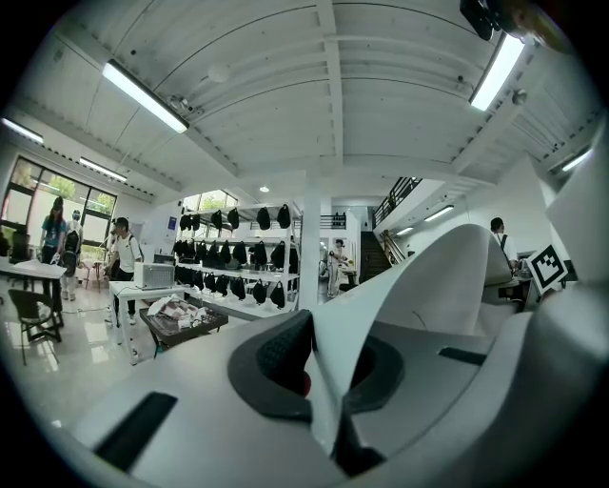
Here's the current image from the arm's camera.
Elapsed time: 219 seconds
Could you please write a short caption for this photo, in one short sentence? A fisheye view of a bright indoor space with people, tables and shelves of hanging dark items.
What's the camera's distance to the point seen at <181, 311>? Relative to the camera, the point seen at <181, 311> sits at a depth of 0.91 meters.
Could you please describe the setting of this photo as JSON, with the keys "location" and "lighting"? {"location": "large indoor room like a workshop or office", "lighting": "bright ceiling tube lights and daylight from windows"}
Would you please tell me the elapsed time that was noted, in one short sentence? The elapsed time noted is 219 seconds.
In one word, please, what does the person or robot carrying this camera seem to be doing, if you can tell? Unclear
